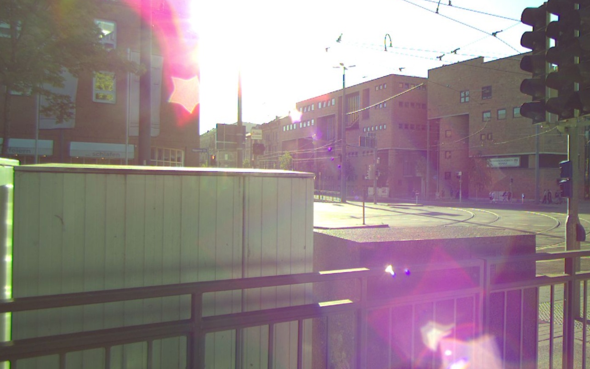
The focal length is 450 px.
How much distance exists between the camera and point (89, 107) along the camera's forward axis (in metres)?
26.4

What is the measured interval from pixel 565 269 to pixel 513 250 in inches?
103

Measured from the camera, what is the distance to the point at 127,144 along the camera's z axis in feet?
88.2

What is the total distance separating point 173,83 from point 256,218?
1029cm

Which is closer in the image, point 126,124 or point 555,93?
point 555,93

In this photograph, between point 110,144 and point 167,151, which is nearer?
point 110,144

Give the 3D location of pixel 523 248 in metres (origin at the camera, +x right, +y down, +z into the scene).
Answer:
(5.77, 1.56, 10.88)

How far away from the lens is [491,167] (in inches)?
2540

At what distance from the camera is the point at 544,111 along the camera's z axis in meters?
4.91

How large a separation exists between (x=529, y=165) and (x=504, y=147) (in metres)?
4.70

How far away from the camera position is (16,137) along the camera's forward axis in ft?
82.0

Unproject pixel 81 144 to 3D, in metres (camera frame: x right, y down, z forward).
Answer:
(-11.38, -2.04, 25.96)

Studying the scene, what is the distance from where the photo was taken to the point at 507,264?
849cm

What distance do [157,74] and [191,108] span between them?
515cm

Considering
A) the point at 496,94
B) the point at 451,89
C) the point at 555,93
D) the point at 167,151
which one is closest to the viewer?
the point at 555,93

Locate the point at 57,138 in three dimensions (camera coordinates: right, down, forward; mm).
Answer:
(-12495, -2357, 25782)

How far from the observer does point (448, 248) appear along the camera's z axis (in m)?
10.8

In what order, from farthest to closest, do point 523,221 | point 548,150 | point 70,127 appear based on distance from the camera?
point 548,150, point 70,127, point 523,221

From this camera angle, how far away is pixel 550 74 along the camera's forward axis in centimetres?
466

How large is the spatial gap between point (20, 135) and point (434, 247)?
22.7 metres

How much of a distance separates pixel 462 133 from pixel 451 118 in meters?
2.99

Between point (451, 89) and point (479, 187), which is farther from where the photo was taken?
point (451, 89)

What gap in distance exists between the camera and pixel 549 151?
205 ft
